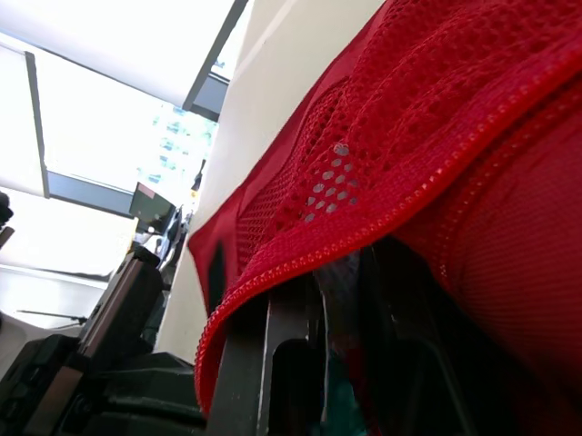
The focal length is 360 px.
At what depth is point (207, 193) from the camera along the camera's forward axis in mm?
575

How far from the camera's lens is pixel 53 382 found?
0.113 metres

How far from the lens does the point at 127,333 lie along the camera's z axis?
0.137 metres

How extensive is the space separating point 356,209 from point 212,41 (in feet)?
3.361

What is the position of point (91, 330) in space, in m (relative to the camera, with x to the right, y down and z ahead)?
(-0.073, 0.040, 0.128)

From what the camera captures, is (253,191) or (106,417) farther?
(253,191)

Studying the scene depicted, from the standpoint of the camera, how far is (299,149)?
4.48 inches

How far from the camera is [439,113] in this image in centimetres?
6.6

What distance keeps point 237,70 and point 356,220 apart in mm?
646

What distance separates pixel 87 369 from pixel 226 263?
0.060 metres

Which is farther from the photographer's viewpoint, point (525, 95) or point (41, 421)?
point (41, 421)

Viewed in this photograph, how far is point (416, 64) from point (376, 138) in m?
0.017

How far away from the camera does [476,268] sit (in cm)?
5.7

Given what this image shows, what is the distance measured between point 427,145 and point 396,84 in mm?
24

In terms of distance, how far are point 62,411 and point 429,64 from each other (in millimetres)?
143

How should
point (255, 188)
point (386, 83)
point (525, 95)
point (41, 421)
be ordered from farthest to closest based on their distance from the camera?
point (255, 188) → point (41, 421) → point (386, 83) → point (525, 95)

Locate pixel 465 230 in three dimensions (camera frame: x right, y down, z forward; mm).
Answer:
(27, 2, 57)

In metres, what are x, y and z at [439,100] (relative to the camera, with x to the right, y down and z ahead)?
(0.028, -0.023, 0.067)

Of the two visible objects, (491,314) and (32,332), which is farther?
(32,332)

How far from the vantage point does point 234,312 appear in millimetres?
64

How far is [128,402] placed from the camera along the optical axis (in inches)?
3.95

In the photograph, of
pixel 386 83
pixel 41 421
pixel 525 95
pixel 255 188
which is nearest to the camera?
pixel 525 95

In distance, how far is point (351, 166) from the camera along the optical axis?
8.6cm
